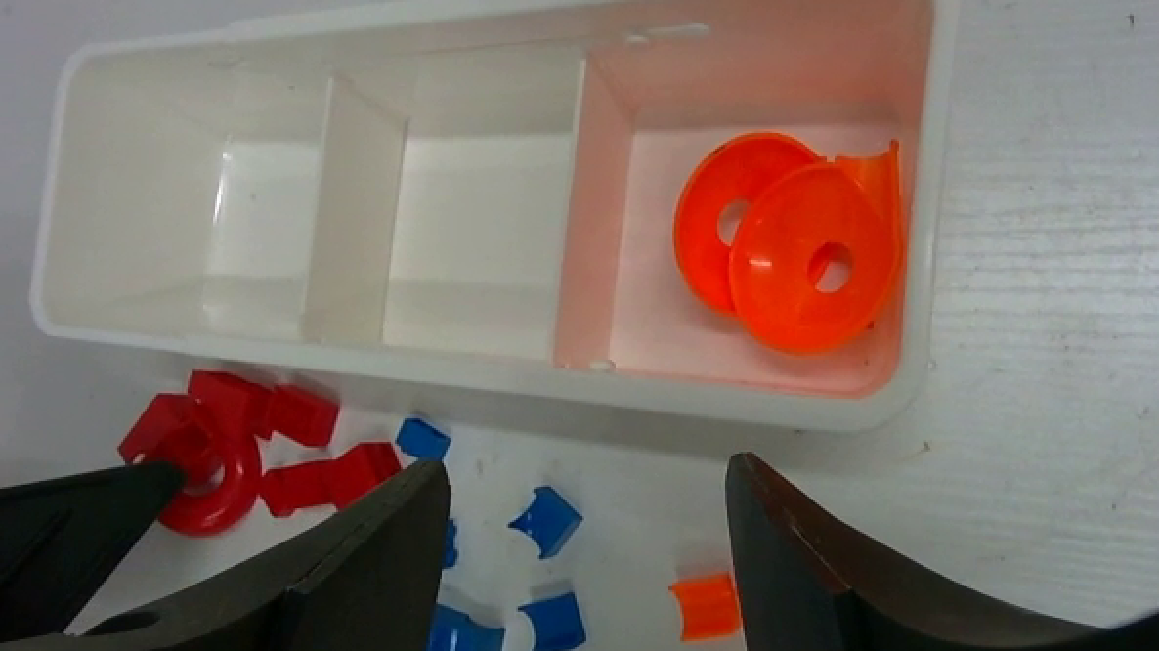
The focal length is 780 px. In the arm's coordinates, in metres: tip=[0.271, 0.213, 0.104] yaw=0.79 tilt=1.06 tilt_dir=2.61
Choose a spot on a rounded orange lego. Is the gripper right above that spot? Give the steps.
Rounded orange lego: at (751, 161)
Where the gripper would land: (712, 474)
Gap right in the picture ~ 0.021 m
Gap up in the picture ~ 0.080 m
Picture right, in the arm's axes = (cos(yaw), sin(yaw)) = (cos(0.79), sin(0.79)) = (0.704, 0.710)
Picture up, in the arm's axes = (-sin(yaw), cos(yaw)) = (-0.710, 0.704)
Move = gap right * picture right + gap up * picture up = 0.021 * (0.704, 0.710) + 0.080 * (-0.710, 0.704) = (-0.042, 0.071) m
New position = tip + move = (0.271, 0.213) + (-0.042, 0.071) = (0.229, 0.284) m
Length of the move = sqrt((-0.042)**2 + 0.071**2) = 0.082 m
Lined up (within 0.02 m)? 0.082 >= 0.02, so no
